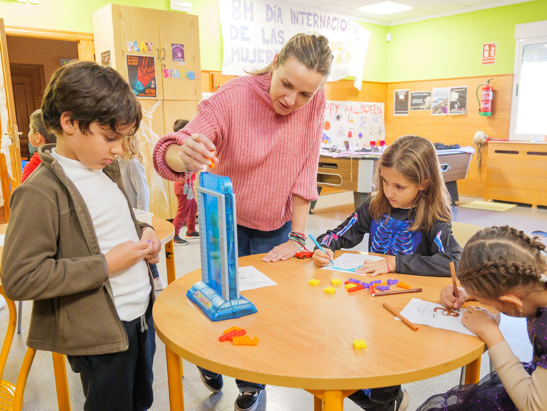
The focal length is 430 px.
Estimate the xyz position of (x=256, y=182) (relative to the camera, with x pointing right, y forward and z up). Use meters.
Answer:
(-0.06, 1.46, 0.08)

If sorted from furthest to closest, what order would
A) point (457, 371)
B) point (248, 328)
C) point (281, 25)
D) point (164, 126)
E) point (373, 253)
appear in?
1. point (281, 25)
2. point (164, 126)
3. point (457, 371)
4. point (373, 253)
5. point (248, 328)

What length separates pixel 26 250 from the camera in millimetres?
853

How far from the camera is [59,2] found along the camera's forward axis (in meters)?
4.14

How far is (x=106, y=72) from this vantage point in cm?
97

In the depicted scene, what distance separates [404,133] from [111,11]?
16.0ft

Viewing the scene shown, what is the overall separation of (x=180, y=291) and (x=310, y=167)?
25.9 inches

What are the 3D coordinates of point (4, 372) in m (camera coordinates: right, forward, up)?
(-1.20, 1.95, -0.75)

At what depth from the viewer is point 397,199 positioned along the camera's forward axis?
1524mm

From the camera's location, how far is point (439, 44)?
21.3ft

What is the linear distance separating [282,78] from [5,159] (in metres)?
3.87

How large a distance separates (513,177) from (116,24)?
16.1 ft

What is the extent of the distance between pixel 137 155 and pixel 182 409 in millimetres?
2000

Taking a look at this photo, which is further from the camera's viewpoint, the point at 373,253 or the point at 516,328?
the point at 516,328

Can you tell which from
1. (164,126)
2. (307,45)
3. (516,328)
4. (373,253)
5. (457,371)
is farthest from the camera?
(164,126)

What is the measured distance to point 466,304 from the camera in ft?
3.51

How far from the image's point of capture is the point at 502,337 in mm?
902

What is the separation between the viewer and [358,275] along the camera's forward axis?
1277 millimetres

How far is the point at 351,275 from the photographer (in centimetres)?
128

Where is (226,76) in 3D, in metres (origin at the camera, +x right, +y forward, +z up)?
(-0.58, 5.32, 1.60)

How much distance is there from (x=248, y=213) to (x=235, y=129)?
29 cm

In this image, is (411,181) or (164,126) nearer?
(411,181)

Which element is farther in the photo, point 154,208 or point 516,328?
point 154,208
